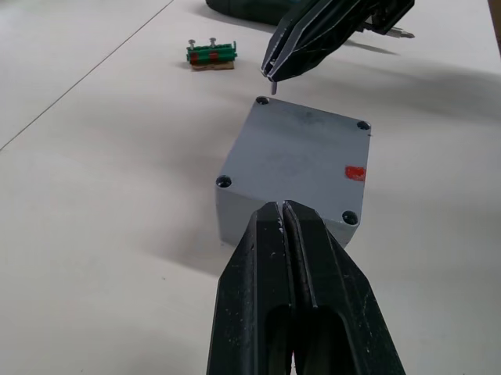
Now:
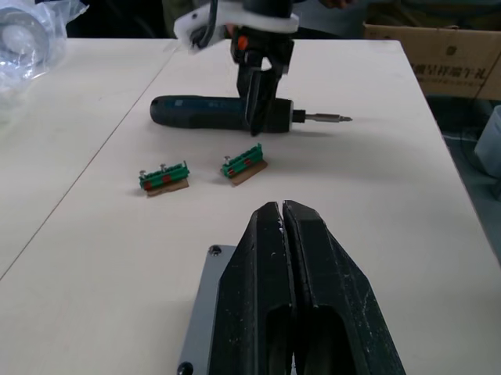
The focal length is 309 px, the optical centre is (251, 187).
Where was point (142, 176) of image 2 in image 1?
[190, 47]
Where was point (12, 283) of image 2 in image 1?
[56, 117]
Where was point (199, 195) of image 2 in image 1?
[243, 78]
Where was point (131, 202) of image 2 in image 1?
[175, 72]
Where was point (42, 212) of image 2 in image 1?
[88, 65]
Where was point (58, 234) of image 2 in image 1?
[101, 86]
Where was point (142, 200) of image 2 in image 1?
[186, 73]
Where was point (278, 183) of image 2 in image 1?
[324, 83]
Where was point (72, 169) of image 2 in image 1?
[120, 34]
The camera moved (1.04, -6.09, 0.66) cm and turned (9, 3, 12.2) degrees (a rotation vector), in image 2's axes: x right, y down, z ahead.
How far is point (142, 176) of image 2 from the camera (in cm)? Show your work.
Same point in image 1: (190, 47)
Lens distortion: small
Corrected for the turn = (190, 47) rotated by (-9, -3, -12.2) degrees = (155, 117)
Disparity in y = 117 - 176 = -59 px
Pixels from centre = 117 - 187 = -70 px
Depth = (focal length * move down - pixels from centre * move ahead) / disparity = (309 * (-6.09) - (-70) * 0.66) / (-59) = (-1881.81 - (-46.2)) / (-59) = -1835.61 / (-59) = 31.1 cm
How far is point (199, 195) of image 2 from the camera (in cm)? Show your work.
Same point in image 1: (243, 78)
Lens distortion: small
Corrected for the turn = (243, 78) rotated by (-9, -3, -12.2) degrees = (210, 135)
Disparity in y = 135 - 195 = -60 px
Pixels from centre = 135 - 187 = -52 px
Depth = (focal length * move down - pixels from centre * move ahead) / disparity = (309 * (-6.09) - (-52) * 0.66) / (-60) = (-1881.81 - (-34.32)) / (-60) = -1847.49 / (-60) = 30.8 cm
